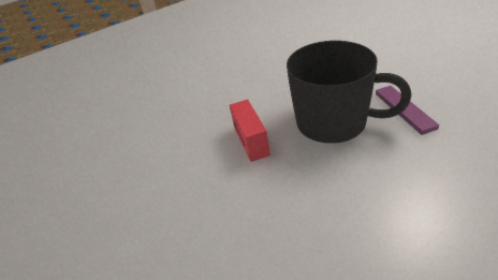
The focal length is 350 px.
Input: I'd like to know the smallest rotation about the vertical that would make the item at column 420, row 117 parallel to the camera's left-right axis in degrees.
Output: 72 deg
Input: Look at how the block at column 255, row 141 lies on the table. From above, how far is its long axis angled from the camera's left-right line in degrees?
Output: 72 deg
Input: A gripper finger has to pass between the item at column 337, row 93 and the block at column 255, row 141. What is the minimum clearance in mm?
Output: 42 mm
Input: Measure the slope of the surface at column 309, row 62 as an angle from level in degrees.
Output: 87 deg
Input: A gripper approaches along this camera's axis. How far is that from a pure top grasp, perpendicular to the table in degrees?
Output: 49 deg
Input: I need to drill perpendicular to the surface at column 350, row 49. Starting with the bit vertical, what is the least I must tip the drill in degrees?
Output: 88 deg
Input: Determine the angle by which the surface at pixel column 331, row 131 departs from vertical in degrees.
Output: 5 deg
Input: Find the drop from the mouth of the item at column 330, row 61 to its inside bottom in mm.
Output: 73 mm
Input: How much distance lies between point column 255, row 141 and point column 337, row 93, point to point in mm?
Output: 97 mm
